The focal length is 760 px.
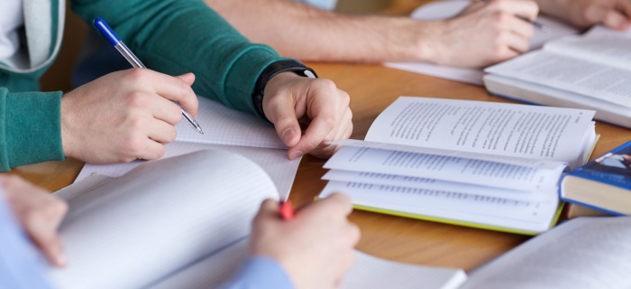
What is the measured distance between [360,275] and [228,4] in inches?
33.4

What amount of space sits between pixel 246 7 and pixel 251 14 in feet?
0.07

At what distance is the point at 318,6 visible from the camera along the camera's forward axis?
5.36 feet

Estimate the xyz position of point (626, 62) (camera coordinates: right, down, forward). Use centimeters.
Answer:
(52, -14, 126)

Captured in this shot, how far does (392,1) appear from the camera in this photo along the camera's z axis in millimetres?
2115

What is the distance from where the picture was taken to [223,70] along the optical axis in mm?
1136

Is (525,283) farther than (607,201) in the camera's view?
No

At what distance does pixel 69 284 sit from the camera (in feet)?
2.02

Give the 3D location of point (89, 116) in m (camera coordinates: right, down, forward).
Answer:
(-0.28, -0.03, 0.95)

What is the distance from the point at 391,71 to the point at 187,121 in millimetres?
425

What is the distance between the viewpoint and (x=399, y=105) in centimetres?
108

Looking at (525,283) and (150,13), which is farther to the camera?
(150,13)

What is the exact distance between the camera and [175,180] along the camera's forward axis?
2.41 feet

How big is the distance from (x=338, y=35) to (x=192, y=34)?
0.28 meters

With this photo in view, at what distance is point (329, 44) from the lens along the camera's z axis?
136 centimetres

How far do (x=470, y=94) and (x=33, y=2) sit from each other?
705 millimetres

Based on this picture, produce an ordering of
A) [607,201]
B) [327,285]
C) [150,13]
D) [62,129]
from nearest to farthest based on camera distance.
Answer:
[327,285]
[607,201]
[62,129]
[150,13]

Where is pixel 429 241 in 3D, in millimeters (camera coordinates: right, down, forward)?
(119, 101, 789)

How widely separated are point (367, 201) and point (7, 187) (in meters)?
0.38

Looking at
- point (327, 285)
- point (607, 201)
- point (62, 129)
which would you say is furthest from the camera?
point (62, 129)

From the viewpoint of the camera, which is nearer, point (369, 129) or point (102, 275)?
point (102, 275)

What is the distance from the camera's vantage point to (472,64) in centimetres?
135

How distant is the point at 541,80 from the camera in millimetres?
1172
